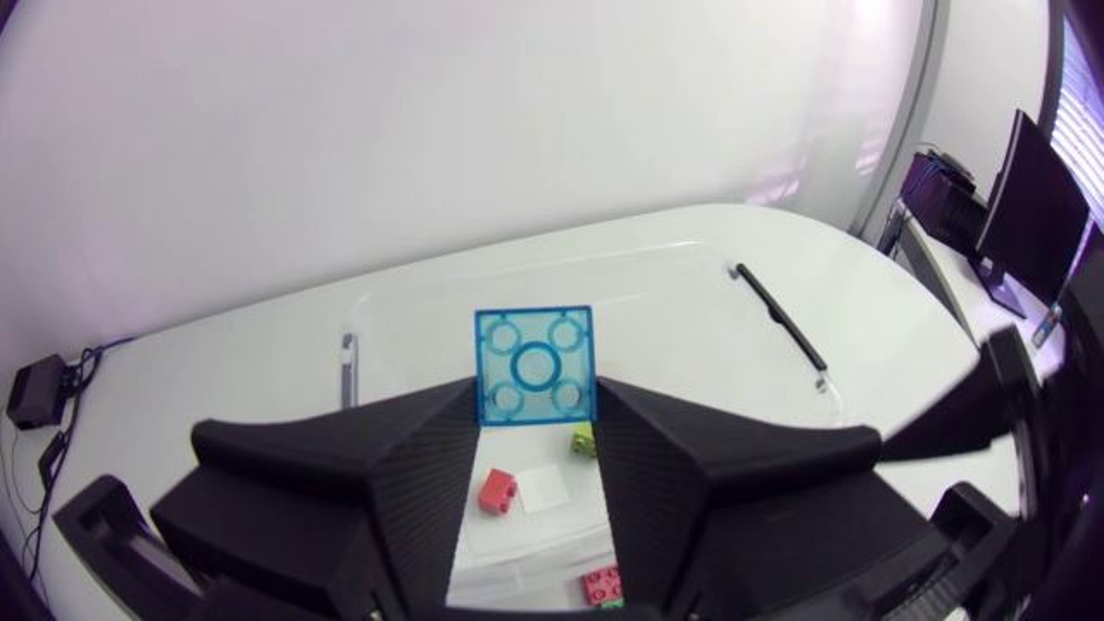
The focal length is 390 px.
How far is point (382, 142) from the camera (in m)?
0.421
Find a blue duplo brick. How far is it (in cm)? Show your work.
Pixel: (537, 361)
Edge pixels: (475, 368), (594, 364)
Apparent size = √((594 − 475)² + (368 − 364)²) = 119 px
Real size ≈ 3.2 cm
Distance = focal length × real size / apparent size = 390 × 3.2 / 119 = 10.5 cm
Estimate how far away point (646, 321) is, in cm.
46.6
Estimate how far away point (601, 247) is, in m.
0.577
